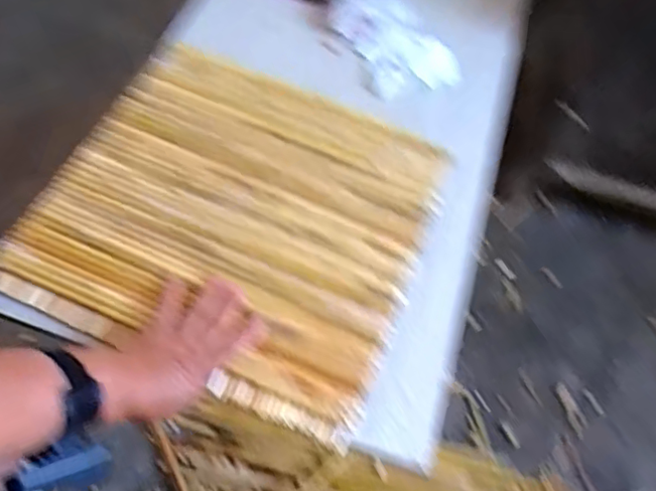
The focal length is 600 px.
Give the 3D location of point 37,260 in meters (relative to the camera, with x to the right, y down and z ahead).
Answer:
(-0.293, 0.015, 0.587)

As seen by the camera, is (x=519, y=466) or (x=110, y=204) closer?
(x=110, y=204)

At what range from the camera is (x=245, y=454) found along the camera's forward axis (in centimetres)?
81.4

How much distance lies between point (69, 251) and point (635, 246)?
942mm

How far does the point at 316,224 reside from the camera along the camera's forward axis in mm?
660

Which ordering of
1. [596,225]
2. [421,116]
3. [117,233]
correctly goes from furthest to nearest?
1. [596,225]
2. [421,116]
3. [117,233]

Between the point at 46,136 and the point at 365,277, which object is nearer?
the point at 365,277

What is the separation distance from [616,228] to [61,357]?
979 millimetres

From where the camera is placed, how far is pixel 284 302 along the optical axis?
1.973 feet

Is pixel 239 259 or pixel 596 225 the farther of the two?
pixel 596 225

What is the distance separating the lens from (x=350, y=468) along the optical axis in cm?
79.1

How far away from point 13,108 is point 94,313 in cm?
94.0

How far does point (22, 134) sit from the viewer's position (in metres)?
1.368

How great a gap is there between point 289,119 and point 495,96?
30.4cm

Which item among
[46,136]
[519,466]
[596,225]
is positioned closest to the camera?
[519,466]

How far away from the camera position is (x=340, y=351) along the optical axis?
57.3 cm

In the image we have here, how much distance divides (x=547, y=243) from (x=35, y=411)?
0.968m

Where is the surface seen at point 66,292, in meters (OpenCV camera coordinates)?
(-0.261, 0.047, 0.579)

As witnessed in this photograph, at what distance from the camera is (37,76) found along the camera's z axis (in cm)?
128.1

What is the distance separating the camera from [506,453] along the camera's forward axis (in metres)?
0.894

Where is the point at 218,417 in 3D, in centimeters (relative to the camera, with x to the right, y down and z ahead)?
(-15.2, 23.7, 81.9)

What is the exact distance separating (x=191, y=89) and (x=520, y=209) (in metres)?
0.685

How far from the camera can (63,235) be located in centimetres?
60.3
